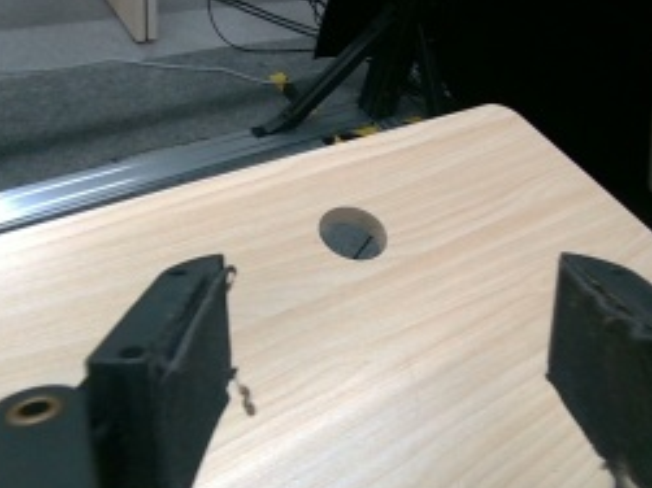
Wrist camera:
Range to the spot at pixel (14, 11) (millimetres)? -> 1495 mm
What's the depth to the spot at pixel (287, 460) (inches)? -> 11.1 in
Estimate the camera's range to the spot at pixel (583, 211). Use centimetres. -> 46.4 cm
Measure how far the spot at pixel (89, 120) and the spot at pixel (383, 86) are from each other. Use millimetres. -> 708 mm
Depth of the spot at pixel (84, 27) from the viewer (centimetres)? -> 151.9 cm
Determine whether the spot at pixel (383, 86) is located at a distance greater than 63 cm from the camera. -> yes
